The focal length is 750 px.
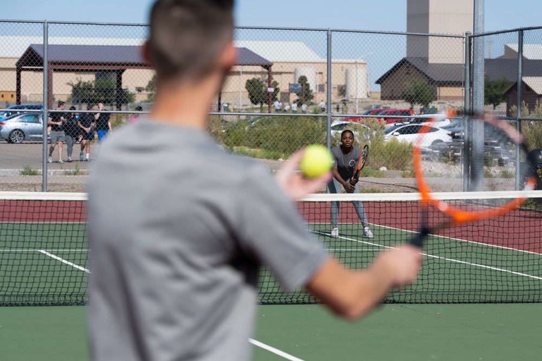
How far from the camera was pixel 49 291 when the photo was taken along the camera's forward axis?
298 inches

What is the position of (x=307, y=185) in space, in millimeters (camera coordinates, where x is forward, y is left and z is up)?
(1705, -83, -12)

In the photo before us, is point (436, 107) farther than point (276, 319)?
Yes

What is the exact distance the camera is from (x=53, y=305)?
6.90m

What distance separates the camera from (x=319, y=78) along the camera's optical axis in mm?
20156

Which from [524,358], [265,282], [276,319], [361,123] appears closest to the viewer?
[524,358]

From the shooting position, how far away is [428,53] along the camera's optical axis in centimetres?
1548

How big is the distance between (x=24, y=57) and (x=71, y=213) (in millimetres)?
3684

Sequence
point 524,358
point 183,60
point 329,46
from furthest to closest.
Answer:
point 329,46 → point 524,358 → point 183,60

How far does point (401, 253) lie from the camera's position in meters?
1.59

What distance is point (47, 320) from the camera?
635 centimetres

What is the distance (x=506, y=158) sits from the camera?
272 inches

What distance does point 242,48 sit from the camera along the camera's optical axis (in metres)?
17.7

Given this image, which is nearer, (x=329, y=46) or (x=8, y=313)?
(x=8, y=313)

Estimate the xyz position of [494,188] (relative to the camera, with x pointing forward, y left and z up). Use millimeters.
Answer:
(13172, -3915, -133)

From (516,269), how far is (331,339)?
4160 mm

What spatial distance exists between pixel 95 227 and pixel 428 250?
9513 millimetres

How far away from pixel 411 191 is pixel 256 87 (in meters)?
4.05

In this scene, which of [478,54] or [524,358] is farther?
[478,54]

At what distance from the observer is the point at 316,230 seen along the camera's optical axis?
12.2 meters

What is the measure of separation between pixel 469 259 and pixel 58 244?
566 centimetres

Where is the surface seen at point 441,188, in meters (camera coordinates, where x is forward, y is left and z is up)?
(13.86, -3.15, -0.15)

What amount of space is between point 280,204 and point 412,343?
4699mm
